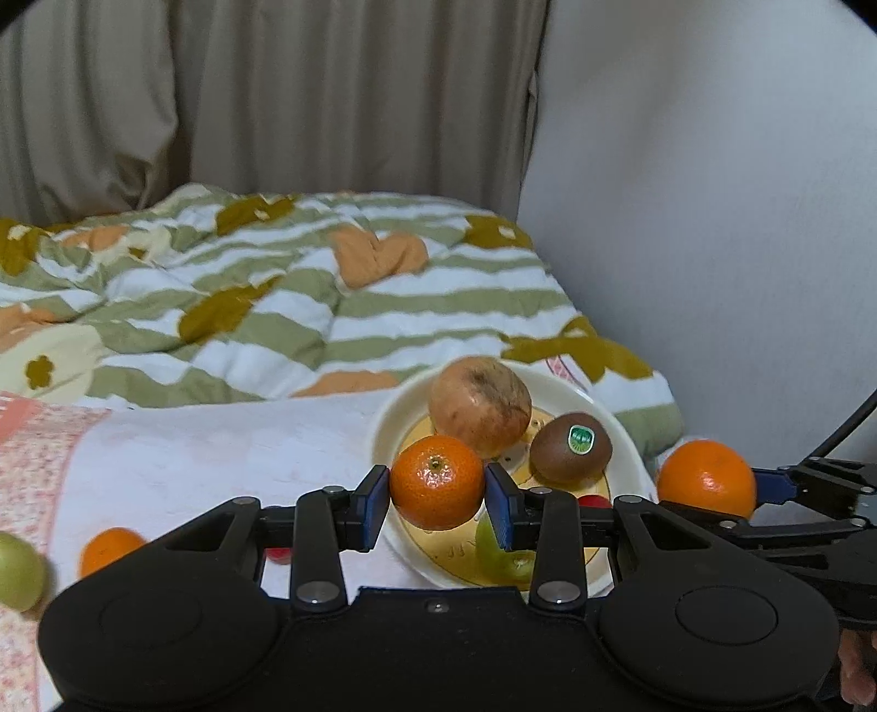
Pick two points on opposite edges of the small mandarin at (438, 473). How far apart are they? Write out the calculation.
Actual size ≈ 3.5 cm
Endpoints: (438, 434), (438, 530)
Apparent size = 530 − 434 = 96 px
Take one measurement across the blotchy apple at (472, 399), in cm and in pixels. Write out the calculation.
Actual size ≈ 7.1 cm
Endpoints: (434, 378), (526, 430)
Apparent size = √((526 − 434)² + (430 − 378)²) = 106 px
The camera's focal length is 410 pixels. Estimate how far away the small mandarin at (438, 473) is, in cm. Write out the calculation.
Distance from the camera = focal length × actual size / apparent size = 410 × 3.5 / 96 = 14.9 cm
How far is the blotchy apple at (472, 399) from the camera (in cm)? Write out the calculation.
Distance from the camera = focal length × actual size / apparent size = 410 × 7.1 / 106 = 27.5 cm
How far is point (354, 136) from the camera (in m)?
1.104
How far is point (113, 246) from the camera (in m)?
0.709
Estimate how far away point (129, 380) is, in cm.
50.8
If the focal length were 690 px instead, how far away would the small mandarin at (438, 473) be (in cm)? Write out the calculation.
Distance from the camera = focal length × actual size / apparent size = 690 × 3.5 / 96 = 25.2 cm
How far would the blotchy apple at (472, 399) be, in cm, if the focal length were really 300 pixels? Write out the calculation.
Distance from the camera = focal length × actual size / apparent size = 300 × 7.1 / 106 = 20.1 cm
